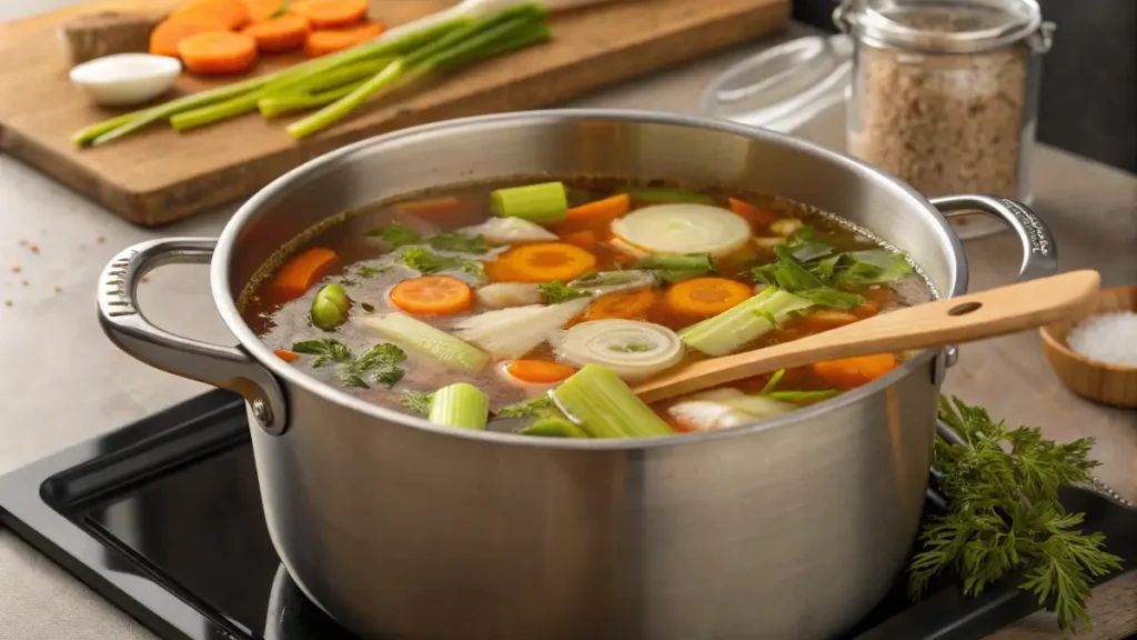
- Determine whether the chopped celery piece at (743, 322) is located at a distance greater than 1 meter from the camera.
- no
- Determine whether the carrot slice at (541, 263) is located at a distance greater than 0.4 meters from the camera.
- yes
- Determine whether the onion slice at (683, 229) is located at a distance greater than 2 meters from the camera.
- no
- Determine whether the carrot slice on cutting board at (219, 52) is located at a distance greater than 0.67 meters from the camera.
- yes
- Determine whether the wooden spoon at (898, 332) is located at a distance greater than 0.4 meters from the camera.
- yes
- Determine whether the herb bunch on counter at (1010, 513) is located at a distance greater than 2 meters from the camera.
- no
